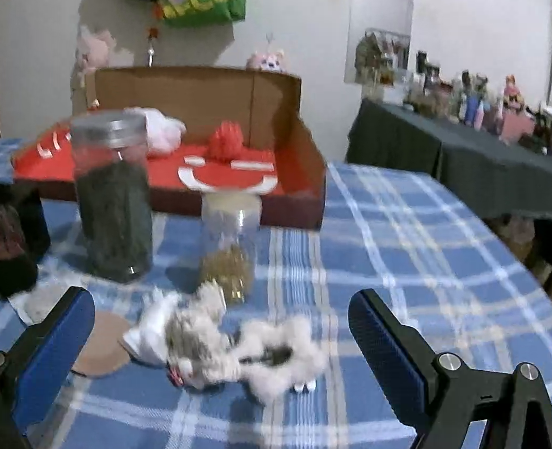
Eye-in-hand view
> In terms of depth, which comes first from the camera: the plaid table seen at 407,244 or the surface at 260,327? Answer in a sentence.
The nearer to the camera, of the plaid table seen at 407,244 and the surface at 260,327, is the surface at 260,327.
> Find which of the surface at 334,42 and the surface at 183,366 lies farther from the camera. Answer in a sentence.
Between the surface at 334,42 and the surface at 183,366, the one lying at greater depth is the surface at 334,42.
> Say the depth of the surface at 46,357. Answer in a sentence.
The distance from the camera to the surface at 46,357 is 64 millimetres.
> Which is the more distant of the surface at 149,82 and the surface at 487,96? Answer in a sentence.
Of the surface at 149,82 and the surface at 487,96, the more remote from the camera is the surface at 487,96.
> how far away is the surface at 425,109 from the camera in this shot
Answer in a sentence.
The distance between the lens and the surface at 425,109 is 1129 millimetres.
